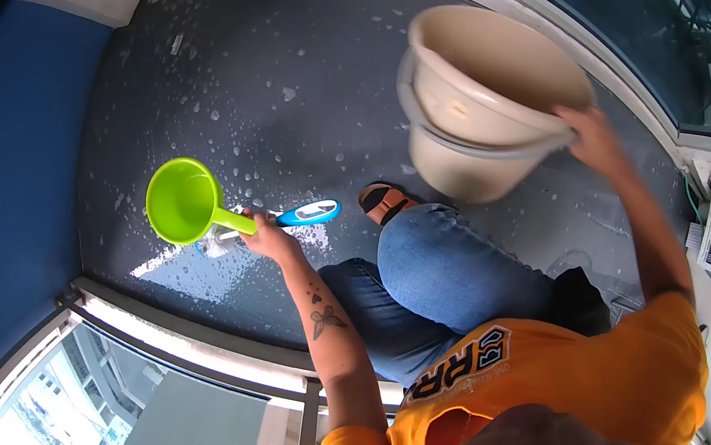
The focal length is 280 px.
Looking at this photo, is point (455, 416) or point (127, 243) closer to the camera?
point (455, 416)

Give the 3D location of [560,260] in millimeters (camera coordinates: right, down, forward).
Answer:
(698, 121, 772)

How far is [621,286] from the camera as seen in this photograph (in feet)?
2.736

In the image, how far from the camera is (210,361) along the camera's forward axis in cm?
66.0

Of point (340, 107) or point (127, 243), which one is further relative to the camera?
point (127, 243)

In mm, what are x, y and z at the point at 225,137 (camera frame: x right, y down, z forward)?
(-349, -232, 675)

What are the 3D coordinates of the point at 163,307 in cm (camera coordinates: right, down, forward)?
(-69.1, 28.8, 80.3)

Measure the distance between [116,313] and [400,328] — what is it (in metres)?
0.925

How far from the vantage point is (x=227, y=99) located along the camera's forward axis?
0.654 meters

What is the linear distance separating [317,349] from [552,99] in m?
0.590

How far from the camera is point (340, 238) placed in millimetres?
741

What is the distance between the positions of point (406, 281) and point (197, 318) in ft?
2.691

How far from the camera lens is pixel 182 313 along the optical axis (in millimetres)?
797

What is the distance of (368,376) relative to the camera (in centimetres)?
37.6

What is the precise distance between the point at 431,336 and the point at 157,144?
0.878 meters

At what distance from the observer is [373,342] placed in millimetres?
451

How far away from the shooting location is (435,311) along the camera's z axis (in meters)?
0.291

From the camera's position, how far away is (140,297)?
79.1cm

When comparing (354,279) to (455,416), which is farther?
(354,279)

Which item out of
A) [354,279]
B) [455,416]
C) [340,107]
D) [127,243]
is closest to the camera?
[455,416]

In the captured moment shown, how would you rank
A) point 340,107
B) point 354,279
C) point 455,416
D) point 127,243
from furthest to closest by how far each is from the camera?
1. point 127,243
2. point 340,107
3. point 354,279
4. point 455,416

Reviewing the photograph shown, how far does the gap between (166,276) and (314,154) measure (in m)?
0.621

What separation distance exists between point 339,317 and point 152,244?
715 millimetres
